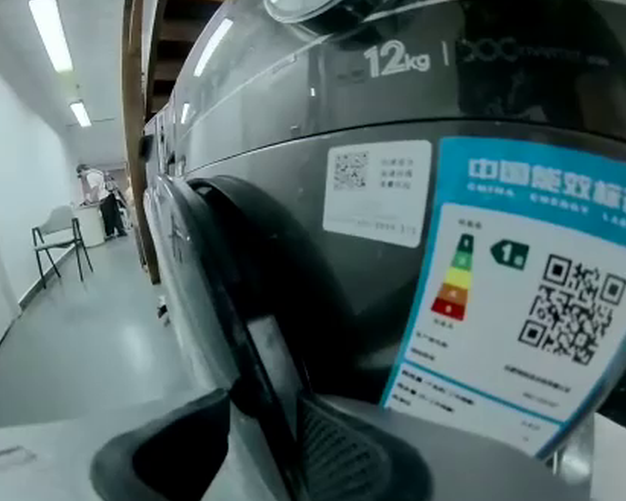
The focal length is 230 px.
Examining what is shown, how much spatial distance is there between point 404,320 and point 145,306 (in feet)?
5.243

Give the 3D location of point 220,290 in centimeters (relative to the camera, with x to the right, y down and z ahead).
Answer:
(-4.1, 1.7, 9.5)

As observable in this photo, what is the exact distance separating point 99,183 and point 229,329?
15.790 ft

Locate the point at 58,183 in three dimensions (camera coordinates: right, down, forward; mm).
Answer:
(-3658, -1171, 2112)

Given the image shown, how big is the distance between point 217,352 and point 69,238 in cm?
264.0

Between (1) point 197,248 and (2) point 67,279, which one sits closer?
(1) point 197,248

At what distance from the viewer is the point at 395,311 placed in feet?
0.241

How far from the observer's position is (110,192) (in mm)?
3100

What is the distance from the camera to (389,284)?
0.245ft

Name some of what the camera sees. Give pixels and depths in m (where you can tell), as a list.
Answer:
- door (229,294): 0.096 m
- washing machine (489,40)

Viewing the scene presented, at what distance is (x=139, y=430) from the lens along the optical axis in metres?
0.044

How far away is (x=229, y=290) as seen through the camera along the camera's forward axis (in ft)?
0.319

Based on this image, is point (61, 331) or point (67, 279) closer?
point (61, 331)

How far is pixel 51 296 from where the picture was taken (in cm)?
116.3

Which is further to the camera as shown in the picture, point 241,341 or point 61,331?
point 61,331

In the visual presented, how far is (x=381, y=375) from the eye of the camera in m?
0.078

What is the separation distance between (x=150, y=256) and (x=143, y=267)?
48.2cm

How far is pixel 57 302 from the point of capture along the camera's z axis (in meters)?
1.100
